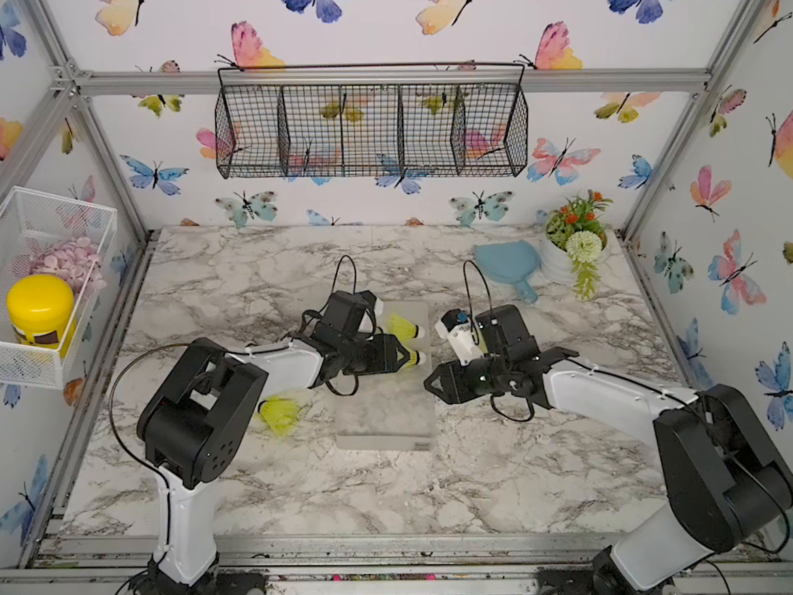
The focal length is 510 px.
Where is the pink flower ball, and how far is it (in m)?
(78, 261), 0.705 m
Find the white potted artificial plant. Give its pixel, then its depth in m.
(576, 234), 1.021 m
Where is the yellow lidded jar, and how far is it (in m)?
(41, 307), 0.641 m
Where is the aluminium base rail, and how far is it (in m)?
(408, 584), 0.779 m
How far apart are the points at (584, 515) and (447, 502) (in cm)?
22.3
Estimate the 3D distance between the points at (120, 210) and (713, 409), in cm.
115.7
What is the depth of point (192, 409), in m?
0.544
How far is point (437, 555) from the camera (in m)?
0.816
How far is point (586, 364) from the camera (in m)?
0.631
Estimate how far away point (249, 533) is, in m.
0.817
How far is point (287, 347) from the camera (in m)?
0.688
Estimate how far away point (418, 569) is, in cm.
79.4
